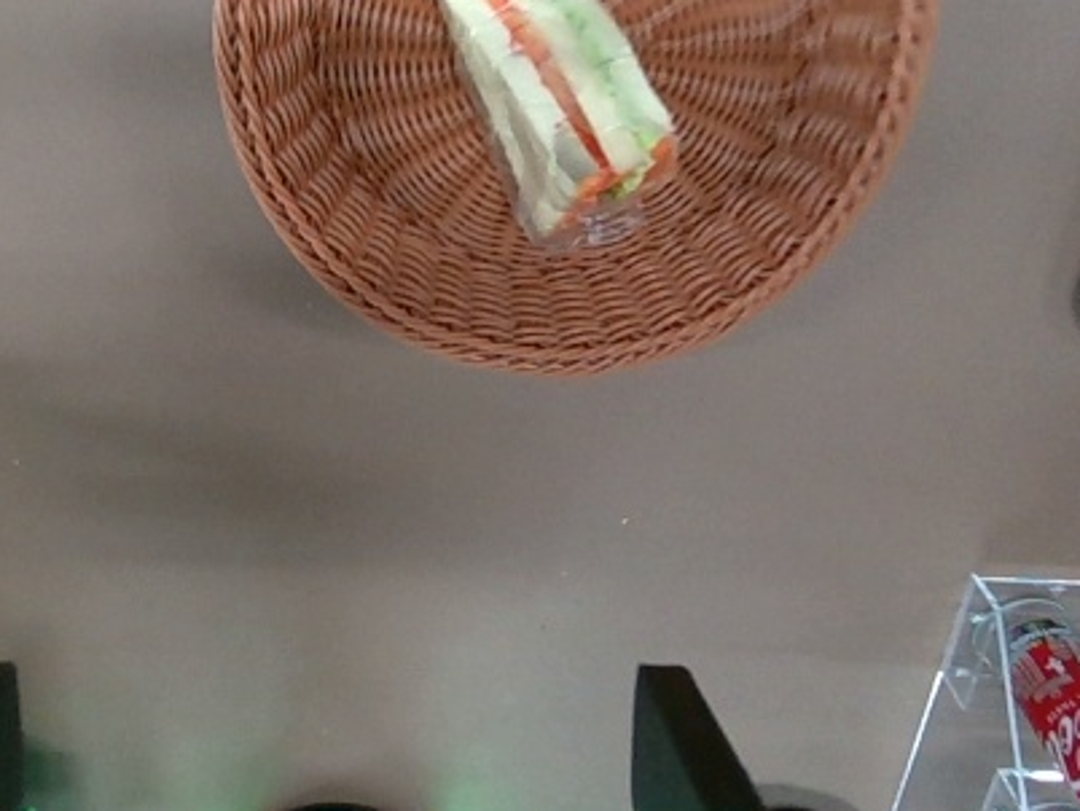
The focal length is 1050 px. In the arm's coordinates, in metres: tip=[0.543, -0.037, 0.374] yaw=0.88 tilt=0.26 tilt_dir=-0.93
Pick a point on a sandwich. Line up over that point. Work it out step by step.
Sandwich: at (581, 130)
Where the gripper would land: (429, 148)
Offset right in the picture ≈ 0.059 m
Offset up in the picture ≈ 0.032 m
Picture right, in the arm's axes = (cos(yaw), sin(yaw)) = (cos(0.88), sin(0.88)) = (0.637, 0.771)
Picture up, in the arm's axes = (-sin(yaw), cos(yaw)) = (-0.771, 0.637)
Move = offset right · picture right + offset up · picture up = 0.059 · (0.637, 0.771) + 0.032 · (-0.771, 0.637) = (0.013, 0.066) m
New position = tip + move = (0.543, -0.037) + (0.013, 0.066) = (0.556, 0.029) m
Distance to move = √(0.013² + 0.066²) = 0.067 m
Lined up already (within 0.02 m)? 0.067 ≥ 0.02, so no
